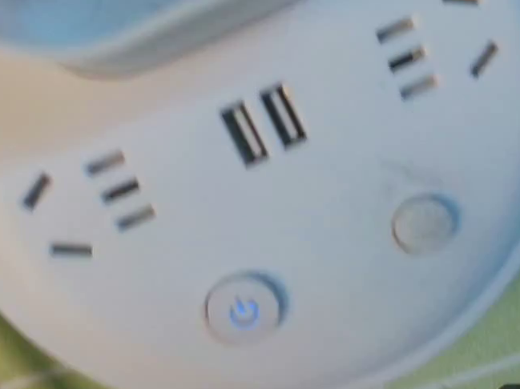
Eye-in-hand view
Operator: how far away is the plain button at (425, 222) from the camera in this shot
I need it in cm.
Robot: 16 centimetres
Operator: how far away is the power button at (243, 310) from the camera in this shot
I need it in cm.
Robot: 16 centimetres
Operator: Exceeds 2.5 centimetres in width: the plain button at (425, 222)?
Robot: no
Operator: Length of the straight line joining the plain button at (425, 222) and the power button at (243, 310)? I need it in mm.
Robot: 45 millimetres
